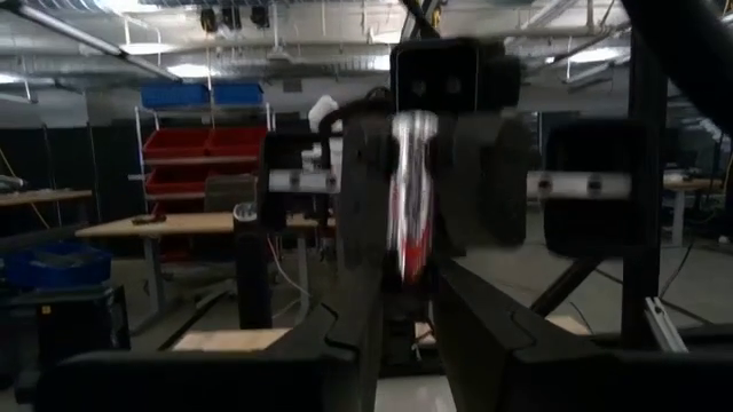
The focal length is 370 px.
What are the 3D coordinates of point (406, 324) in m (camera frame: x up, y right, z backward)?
(-0.172, 0.055, -0.552)

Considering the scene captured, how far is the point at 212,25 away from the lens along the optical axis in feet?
14.253

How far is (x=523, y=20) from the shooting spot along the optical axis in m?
4.135

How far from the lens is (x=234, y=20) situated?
4.303m

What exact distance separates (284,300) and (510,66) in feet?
10.301

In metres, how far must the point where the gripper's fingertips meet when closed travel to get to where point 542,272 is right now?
3.881

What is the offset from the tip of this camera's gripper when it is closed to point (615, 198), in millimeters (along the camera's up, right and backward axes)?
(24, 96, -48)

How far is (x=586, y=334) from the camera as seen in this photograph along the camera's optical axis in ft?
2.013

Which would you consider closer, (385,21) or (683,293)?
(683,293)

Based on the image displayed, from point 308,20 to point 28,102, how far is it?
10.555 ft

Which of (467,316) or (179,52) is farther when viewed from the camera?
(179,52)

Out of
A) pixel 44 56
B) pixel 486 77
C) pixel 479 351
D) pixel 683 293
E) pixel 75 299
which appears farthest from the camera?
pixel 44 56

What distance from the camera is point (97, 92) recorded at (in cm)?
411.2

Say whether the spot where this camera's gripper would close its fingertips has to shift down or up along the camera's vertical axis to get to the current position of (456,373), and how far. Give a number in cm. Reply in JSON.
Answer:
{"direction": "down", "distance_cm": 1.8}

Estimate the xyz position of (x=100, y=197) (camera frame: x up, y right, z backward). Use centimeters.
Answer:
(12.2, -275.5, -376.2)

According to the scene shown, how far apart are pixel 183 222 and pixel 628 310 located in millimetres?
3011

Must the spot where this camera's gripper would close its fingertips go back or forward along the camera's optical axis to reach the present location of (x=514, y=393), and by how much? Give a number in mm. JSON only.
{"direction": "back", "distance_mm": 53}

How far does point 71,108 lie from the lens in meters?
4.062

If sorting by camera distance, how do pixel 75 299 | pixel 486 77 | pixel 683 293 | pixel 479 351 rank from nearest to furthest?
pixel 479 351 < pixel 486 77 < pixel 75 299 < pixel 683 293

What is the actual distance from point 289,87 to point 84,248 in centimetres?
275.3

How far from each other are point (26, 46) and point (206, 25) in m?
1.855

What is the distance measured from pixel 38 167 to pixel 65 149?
332 millimetres

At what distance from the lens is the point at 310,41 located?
14.547 feet

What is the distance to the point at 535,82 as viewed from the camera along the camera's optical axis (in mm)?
4760

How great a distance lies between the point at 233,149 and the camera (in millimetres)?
3589

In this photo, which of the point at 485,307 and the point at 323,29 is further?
the point at 323,29

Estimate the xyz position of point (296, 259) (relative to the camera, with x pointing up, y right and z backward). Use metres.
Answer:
(-0.459, -0.672, -3.418)
